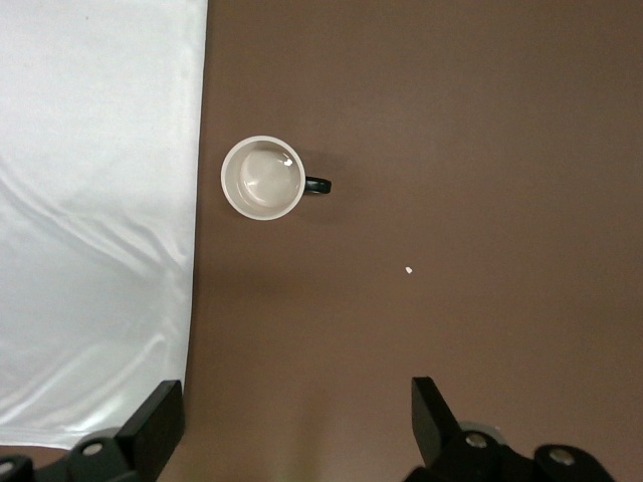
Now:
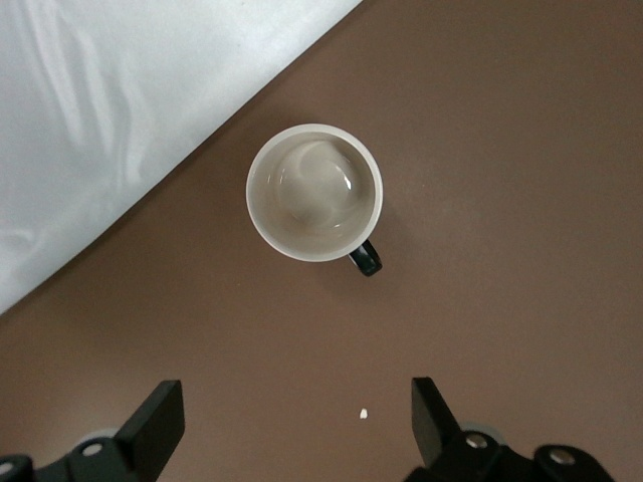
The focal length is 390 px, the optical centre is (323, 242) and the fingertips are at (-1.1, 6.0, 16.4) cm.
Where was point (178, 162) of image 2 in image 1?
[194, 230]
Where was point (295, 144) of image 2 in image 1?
[238, 166]
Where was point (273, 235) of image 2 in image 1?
[264, 214]
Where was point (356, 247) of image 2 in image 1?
[304, 185]
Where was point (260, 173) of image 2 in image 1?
[233, 194]
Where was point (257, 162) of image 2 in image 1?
[226, 190]
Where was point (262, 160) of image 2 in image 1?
[227, 187]
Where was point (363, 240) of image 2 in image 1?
[304, 178]
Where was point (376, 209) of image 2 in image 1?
[296, 158]
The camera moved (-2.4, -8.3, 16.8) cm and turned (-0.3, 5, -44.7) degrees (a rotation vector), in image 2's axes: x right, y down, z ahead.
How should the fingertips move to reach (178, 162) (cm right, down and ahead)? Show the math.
In image 1: (194, 230)
Lens distortion: small
Without the rotation = (194, 230) rotated by (0.3, -5, 44.7) degrees = (207, 125)
Shift in y = 125 − 162 = -37 px
Pixels from centre = 125 − 242 = -117 px
Depth = (focal length × move down − pixels from centre × move ahead) / shift = (390 × (-8.3) − (-117) × 16.8) / (-37) = (-3237 − (-1965.6)) / (-37) = -1271.4 / (-37) = 34.4 cm
Right of the camera ≈ -12.9 cm
Down from the camera ≈ -7.1 cm
From the fingertips = (right, down, depth) − fingertips = (-12.9, -7.1, 34.4) − (-1.1, 6.0, 16.4) = (-11.8, -13.1, 18.0) cm
Would the fingertips close on that exact spot? no
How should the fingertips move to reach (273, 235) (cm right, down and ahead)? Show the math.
In image 1: (264, 214)
Lens distortion: small
Without the rotation = (264, 214) rotated by (0.3, -5, 44.7) degrees = (270, 165)
Shift in y = 165 − 235 = -70 px
Pixels from centre = 165 − 242 = -77 px
Depth = (focal length × move down − pixels from centre × move ahead) / shift = (390 × (-8.3) − (-77) × 16.8) / (-70) = (-3237 − (-1293.6)) / (-70) = -1943.4 / (-70) = 27.8 cm
Right of the camera = (x − centre x) × depth / focal length = (273 − 323) × 27.8 / 390 = -3.6 cm
Down from the camera = (y − centre y) × depth / focal length = (235 − 242) × 27.8 / 390 = -0.5 cm
From the fingertips = (right, down, depth) − fingertips = (-3.6, -0.5, 27.8) − (-1.1, 6.0, 16.4) = (-2.5, -6.5, 11.4) cm
Would the fingertips close on that exact spot? no
